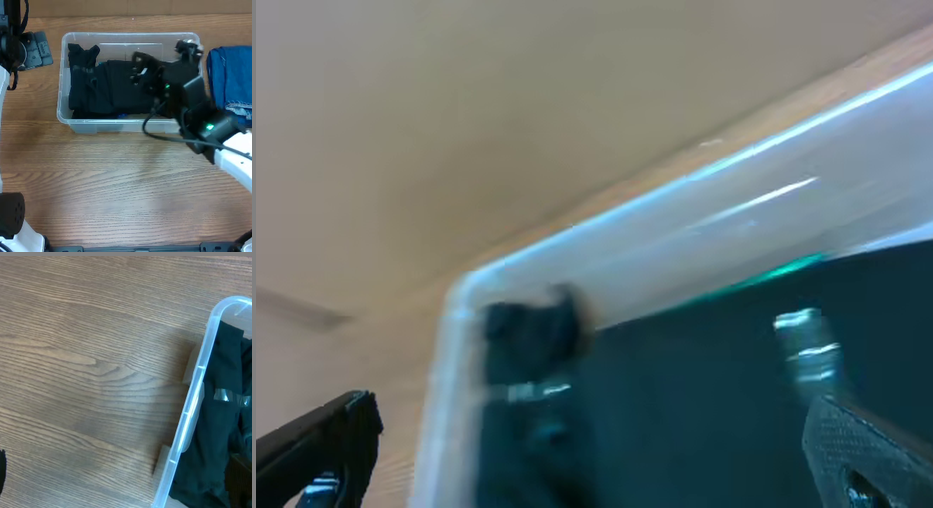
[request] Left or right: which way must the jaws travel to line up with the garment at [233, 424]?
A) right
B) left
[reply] A
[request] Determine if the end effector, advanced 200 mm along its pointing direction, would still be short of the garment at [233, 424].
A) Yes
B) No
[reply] B
